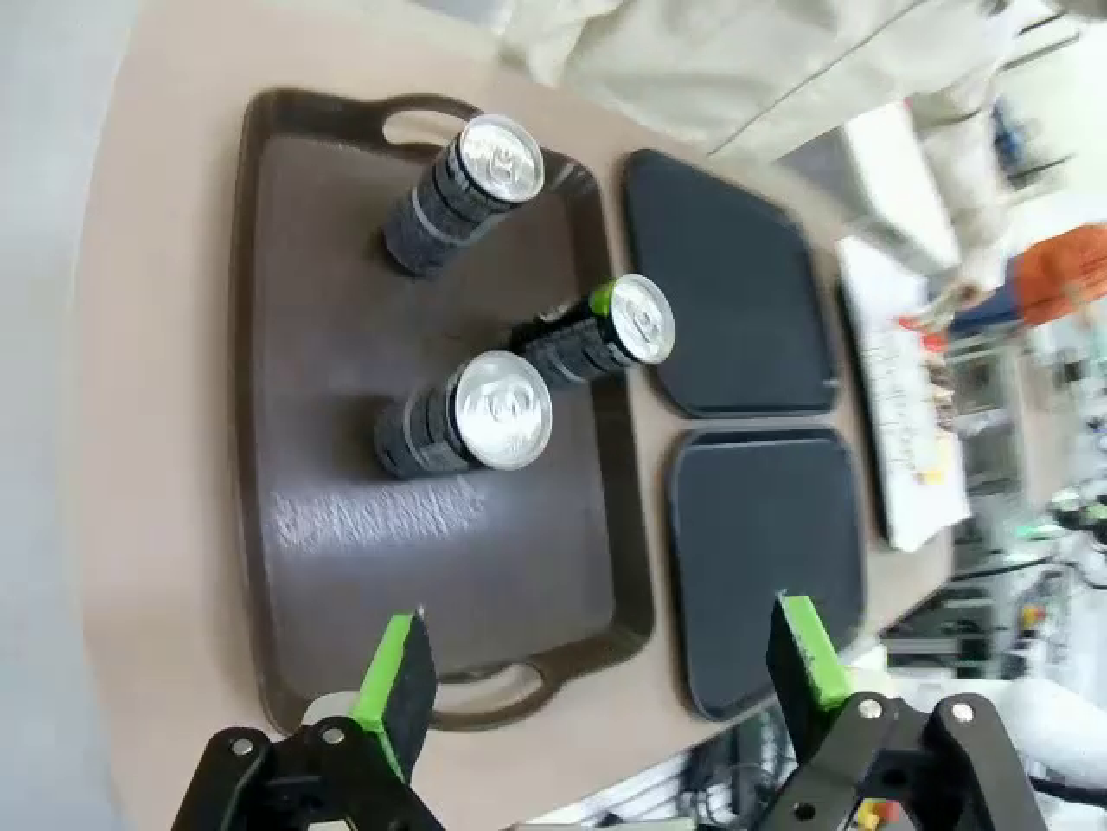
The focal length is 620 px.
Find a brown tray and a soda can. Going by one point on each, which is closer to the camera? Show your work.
Brown tray: pixel (524, 566), depth ~ 42.2 cm
Soda can: pixel (620, 328), depth ~ 34.3 cm
Comparison: 34.3 < 42.2
Answer: soda can
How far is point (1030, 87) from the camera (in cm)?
258.1
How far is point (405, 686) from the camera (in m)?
0.112
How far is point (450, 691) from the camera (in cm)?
37.1
